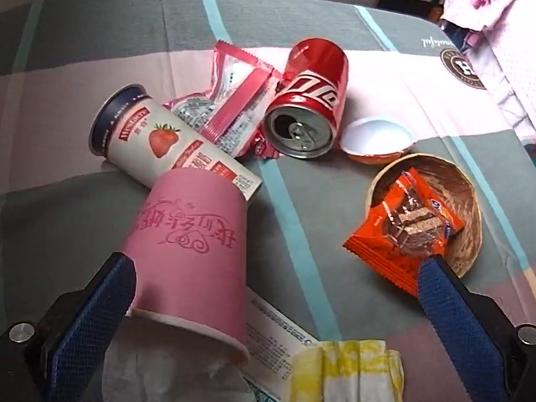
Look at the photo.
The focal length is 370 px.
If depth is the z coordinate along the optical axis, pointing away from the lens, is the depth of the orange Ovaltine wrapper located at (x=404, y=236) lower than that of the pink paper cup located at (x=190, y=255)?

no

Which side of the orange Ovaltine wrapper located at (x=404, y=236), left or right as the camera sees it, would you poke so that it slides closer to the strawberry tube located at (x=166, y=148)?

right

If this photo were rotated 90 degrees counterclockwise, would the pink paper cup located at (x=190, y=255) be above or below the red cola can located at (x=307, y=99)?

below

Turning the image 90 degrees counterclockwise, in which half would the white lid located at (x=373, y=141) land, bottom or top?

top

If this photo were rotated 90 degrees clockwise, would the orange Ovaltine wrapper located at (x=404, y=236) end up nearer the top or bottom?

bottom

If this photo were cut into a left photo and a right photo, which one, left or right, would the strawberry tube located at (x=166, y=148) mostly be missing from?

right

